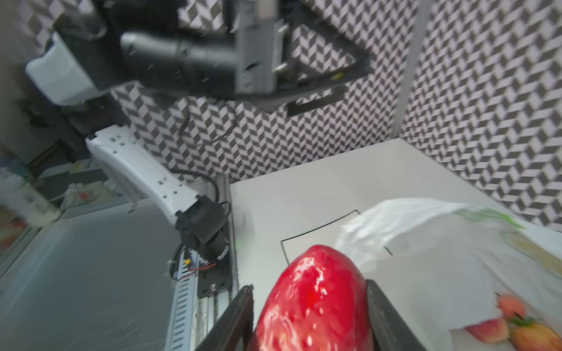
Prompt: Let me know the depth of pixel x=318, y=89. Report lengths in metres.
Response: ~0.154 m.

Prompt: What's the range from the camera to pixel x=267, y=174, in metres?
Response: ~0.691 m.

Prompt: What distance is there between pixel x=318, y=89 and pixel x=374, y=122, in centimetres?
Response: ~74.0 cm.

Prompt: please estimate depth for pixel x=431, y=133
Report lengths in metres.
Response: ~0.662 m.

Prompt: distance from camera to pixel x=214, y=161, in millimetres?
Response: ~674 mm.

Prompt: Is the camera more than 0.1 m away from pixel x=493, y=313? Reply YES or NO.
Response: YES.

